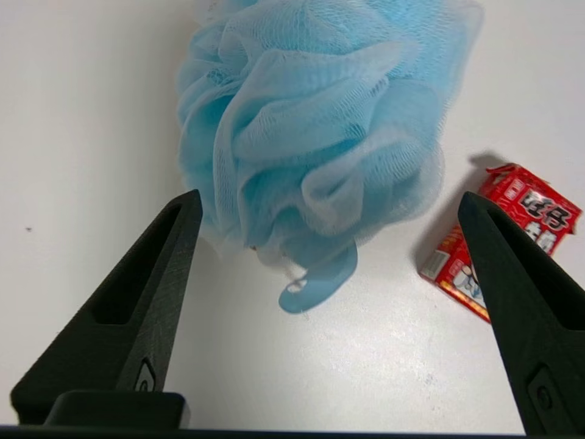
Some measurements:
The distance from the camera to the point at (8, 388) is 11.2 inches.
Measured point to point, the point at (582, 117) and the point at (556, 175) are 1.6 inches apart.
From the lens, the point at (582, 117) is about 10.2 inches away.
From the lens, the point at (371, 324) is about 10.6 inches away.
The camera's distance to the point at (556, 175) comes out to 10.3 inches.
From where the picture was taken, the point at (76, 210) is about 10.9 inches away.
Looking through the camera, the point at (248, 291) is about 10.7 inches away.
